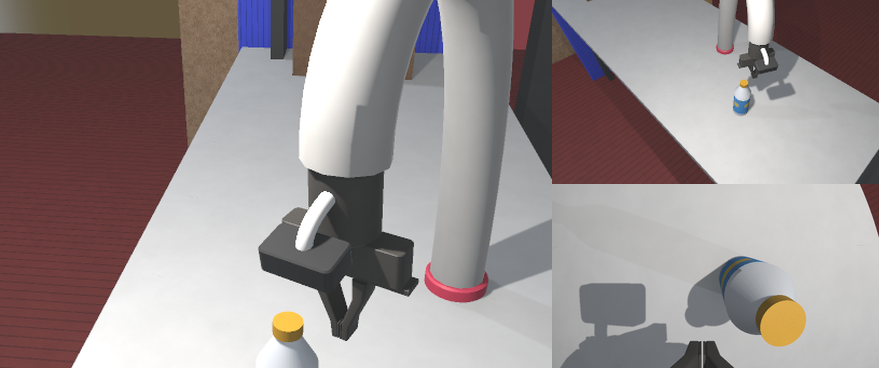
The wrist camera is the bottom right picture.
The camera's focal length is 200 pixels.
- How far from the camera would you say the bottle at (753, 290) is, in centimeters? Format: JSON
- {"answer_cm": 13.8}
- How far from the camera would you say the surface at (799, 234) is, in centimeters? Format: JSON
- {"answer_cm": 27.3}
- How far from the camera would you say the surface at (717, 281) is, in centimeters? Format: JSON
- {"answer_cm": 28.0}
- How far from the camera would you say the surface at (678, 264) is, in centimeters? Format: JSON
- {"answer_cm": 27.5}
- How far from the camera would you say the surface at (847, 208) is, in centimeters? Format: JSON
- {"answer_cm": 26.8}
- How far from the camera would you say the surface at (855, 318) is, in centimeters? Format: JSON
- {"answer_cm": 29.8}
